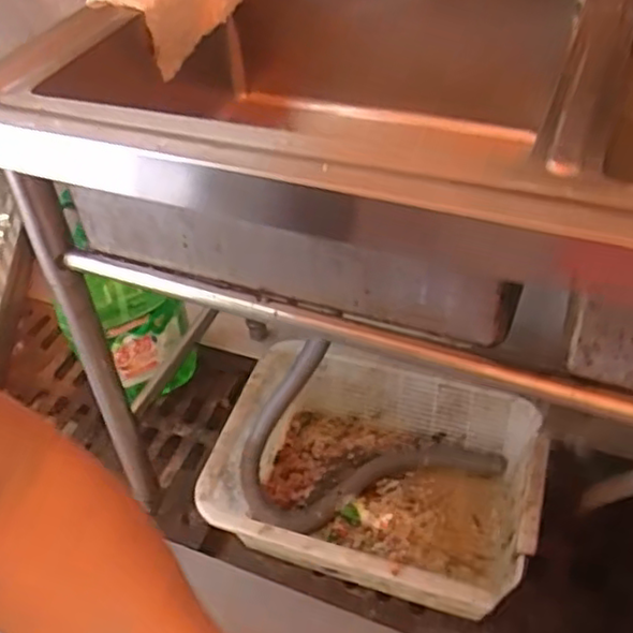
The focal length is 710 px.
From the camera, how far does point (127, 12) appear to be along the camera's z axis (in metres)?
0.848

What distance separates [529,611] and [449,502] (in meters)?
0.202

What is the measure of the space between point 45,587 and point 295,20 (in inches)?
35.42

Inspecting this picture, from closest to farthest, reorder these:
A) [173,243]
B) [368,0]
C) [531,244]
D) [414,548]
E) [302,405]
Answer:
[531,244] → [173,243] → [368,0] → [414,548] → [302,405]

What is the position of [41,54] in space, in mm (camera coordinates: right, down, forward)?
(-308, -293, 754)

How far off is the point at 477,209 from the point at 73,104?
0.412 m

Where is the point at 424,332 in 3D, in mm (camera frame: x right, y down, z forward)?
(106, 13, 713)

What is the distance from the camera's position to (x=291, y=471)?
1.286 meters

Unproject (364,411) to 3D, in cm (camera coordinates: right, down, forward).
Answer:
(8.5, 16.9, 131.8)

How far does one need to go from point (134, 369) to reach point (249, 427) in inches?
11.32

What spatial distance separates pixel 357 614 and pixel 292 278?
638 mm

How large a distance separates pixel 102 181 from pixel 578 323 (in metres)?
0.439

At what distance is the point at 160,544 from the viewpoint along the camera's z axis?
367 mm

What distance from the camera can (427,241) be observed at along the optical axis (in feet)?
1.736

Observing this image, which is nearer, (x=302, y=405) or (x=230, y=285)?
(x=230, y=285)

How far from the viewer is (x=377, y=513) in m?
1.220

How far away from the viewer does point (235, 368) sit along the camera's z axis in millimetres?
1470

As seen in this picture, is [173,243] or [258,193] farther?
[173,243]

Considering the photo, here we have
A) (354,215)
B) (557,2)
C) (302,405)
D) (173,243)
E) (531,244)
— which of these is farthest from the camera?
(302,405)

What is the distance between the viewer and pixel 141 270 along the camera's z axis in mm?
816

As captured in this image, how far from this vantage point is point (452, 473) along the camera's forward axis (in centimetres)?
127.1

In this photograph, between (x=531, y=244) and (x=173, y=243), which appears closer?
(x=531, y=244)

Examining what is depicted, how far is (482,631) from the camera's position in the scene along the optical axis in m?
1.069
